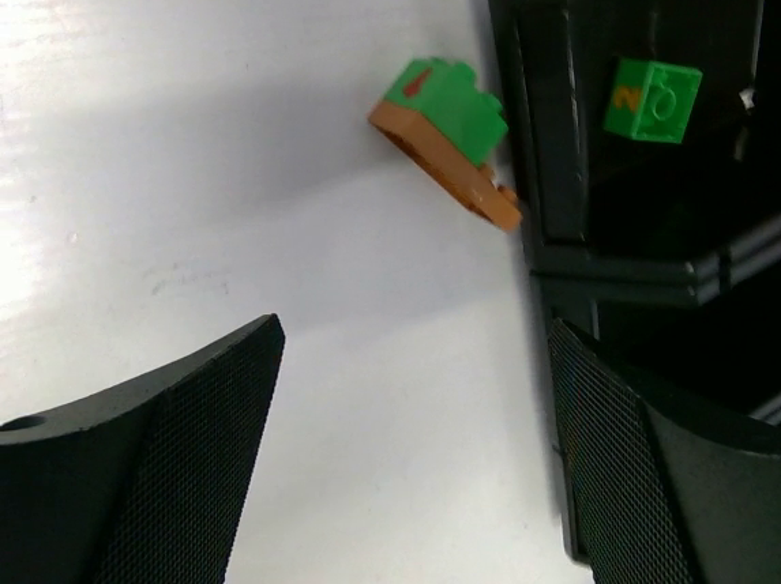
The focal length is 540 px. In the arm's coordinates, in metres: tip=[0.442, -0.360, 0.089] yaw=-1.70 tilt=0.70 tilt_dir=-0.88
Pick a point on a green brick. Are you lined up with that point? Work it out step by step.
Green brick: at (652, 100)
Spot straight below the gripper: (327, 242)
Offset right in the image ≈ 0.139 m
Offset up in the image ≈ 0.051 m
Image right, in the arm's axes = (cos(yaw), sin(yaw)) = (cos(-1.70), sin(-1.70)) = (-0.129, -0.992)
Image up, in the arm's axes = (-sin(yaw), cos(yaw)) = (0.992, -0.129)
Move = offset right × image right + offset up × image up = 0.139 × (-0.129, -0.992) + 0.051 × (0.992, -0.129) = (0.033, -0.144) m
Goal = tip + move = (0.442, -0.360) + (0.033, -0.144) = (0.475, -0.504) m
Distance to move = √(0.033² + (-0.144)²) = 0.148 m
Lined up (within 0.02 m)? 0.148 ≥ 0.02, so no
